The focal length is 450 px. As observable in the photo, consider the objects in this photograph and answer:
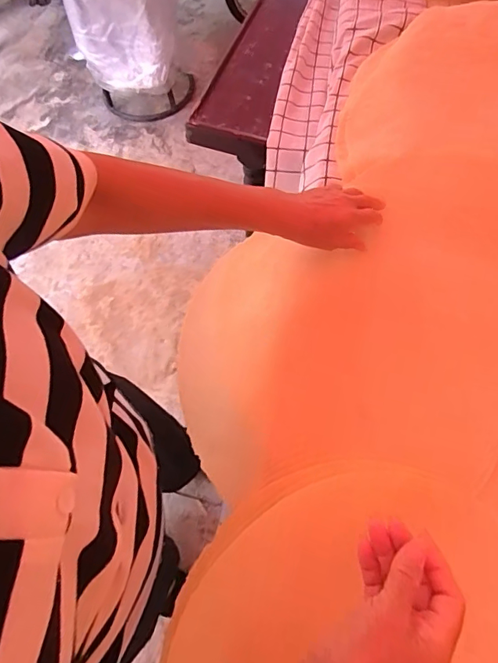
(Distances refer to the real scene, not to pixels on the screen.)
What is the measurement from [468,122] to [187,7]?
6.216 feet

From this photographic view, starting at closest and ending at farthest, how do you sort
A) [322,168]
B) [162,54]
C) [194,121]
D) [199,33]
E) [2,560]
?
[2,560] < [322,168] < [194,121] < [162,54] < [199,33]

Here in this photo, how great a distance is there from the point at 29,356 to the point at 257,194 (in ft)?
0.976

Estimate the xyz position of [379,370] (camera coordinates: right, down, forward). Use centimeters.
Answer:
(14.0, 3.5, 49.4)

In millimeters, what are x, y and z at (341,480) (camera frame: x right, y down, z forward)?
(90, 134, 461)

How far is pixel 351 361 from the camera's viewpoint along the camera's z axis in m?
0.501

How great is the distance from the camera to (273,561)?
0.436m

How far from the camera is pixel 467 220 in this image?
53.5cm

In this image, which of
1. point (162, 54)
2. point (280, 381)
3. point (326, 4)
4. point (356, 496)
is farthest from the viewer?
point (162, 54)

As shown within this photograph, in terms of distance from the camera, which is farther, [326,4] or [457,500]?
[326,4]

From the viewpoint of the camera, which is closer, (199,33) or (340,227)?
(340,227)

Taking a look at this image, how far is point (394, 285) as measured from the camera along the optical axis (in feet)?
1.734

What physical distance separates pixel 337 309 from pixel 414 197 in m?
0.184

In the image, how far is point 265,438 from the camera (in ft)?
1.636

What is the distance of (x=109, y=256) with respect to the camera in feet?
4.846

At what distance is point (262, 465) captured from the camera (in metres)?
0.484

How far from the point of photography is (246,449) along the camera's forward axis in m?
0.498

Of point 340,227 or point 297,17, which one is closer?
point 340,227

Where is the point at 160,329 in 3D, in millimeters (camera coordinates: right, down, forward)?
(-259, -23, 1367)

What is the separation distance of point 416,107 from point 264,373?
426 millimetres

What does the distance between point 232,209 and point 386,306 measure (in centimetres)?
20.9

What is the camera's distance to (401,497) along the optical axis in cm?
45.6

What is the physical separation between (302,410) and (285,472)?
2.53 inches
